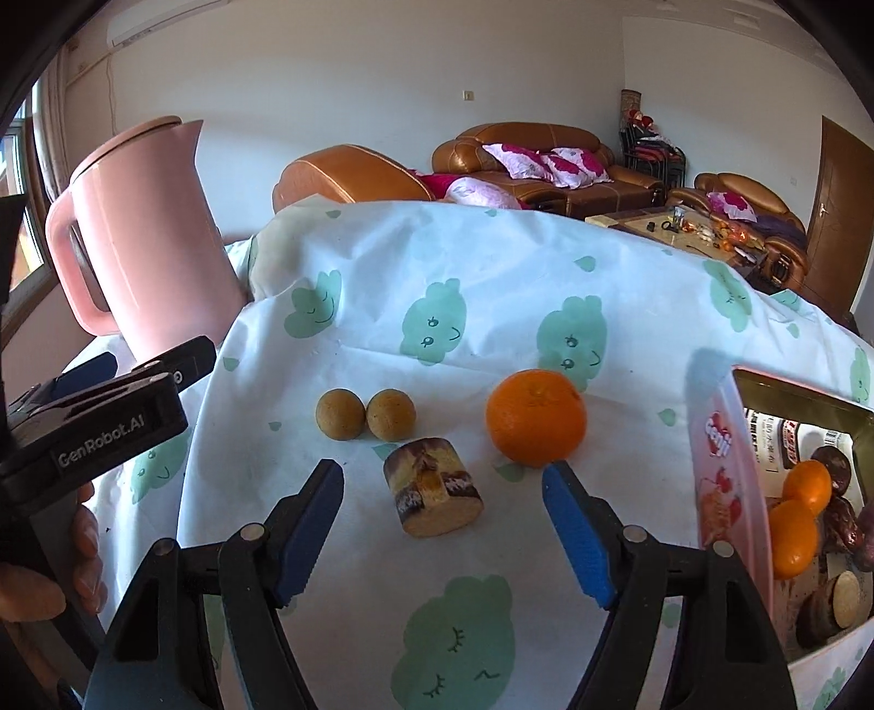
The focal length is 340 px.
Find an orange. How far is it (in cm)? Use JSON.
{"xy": [536, 418], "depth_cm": 13.7}
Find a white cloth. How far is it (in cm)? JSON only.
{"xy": [491, 261], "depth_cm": 21.9}
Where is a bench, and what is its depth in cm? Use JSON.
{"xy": [628, 284], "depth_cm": 18.4}
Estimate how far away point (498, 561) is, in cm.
12.1
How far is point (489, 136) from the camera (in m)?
2.03
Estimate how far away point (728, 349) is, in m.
0.16
